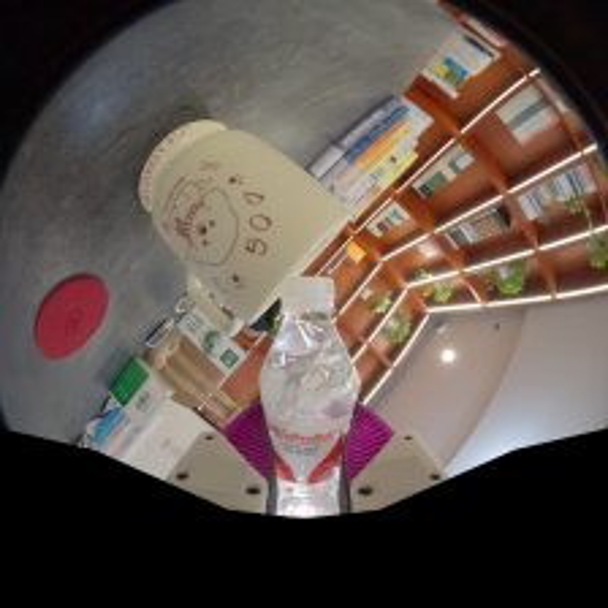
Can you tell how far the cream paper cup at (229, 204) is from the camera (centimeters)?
approx. 8.8 centimetres
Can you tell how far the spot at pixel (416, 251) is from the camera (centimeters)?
approx. 219.6 centimetres
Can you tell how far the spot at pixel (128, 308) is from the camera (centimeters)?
approx. 19.5 centimetres
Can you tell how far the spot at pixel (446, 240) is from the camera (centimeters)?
approx. 161.9 centimetres
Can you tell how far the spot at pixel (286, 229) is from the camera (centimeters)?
approx. 8.9 centimetres
